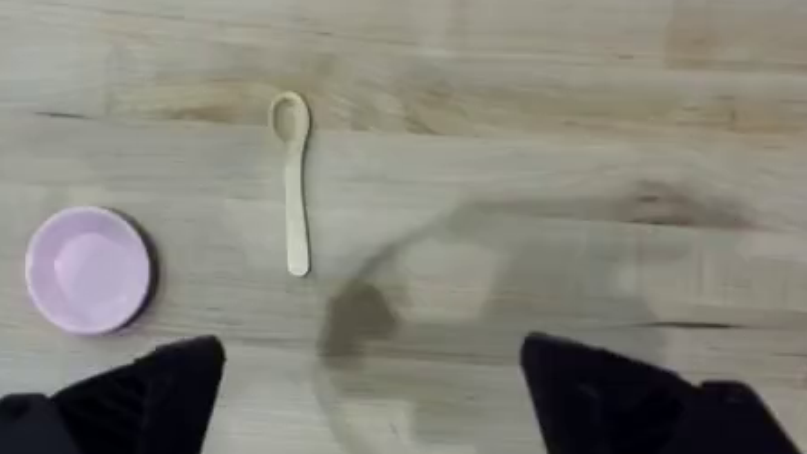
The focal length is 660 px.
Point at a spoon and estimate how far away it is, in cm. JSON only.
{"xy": [295, 179], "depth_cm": 40.1}
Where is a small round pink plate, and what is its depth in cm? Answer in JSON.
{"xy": [89, 270], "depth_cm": 41.2}
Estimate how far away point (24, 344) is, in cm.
42.3
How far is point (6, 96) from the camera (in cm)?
41.6
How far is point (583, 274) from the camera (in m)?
0.40
